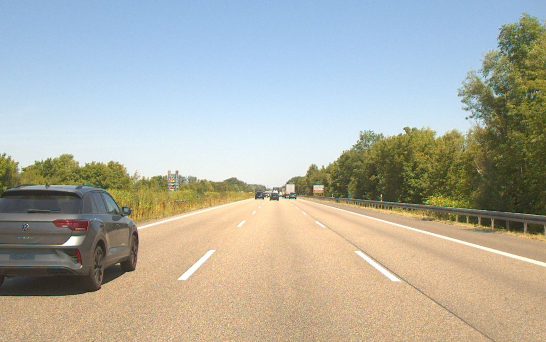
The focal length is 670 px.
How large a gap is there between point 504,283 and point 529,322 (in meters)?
3.51

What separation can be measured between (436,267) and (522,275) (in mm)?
1923

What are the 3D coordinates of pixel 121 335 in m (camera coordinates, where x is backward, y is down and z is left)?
(-7.23, 1.69, 1.63)

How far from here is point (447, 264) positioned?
14.6m

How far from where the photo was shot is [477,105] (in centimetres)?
3658

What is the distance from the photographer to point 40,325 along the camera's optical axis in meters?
7.74

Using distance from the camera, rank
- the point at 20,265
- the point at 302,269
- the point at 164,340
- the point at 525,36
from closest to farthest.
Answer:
the point at 164,340, the point at 20,265, the point at 302,269, the point at 525,36

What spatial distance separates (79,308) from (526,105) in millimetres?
29742

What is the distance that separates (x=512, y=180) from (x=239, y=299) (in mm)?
28130

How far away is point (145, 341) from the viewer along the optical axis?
274 inches

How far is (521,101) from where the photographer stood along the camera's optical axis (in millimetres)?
34679

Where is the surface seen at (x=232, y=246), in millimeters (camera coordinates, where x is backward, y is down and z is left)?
(-19159, 2039, 1147)

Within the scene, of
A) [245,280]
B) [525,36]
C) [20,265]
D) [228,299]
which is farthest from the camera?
[525,36]

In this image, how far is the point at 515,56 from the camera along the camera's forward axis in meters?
37.1

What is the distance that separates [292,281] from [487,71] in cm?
2721

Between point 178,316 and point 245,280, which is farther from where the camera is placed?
point 245,280

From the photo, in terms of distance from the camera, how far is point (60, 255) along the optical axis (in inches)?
319

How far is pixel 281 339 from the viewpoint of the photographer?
715 centimetres

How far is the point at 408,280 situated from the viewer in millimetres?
11849

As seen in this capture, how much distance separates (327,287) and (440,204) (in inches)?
1405

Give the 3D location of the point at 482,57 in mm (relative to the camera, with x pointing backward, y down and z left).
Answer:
(-35617, -5750, -11156)

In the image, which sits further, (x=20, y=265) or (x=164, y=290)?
(x=164, y=290)
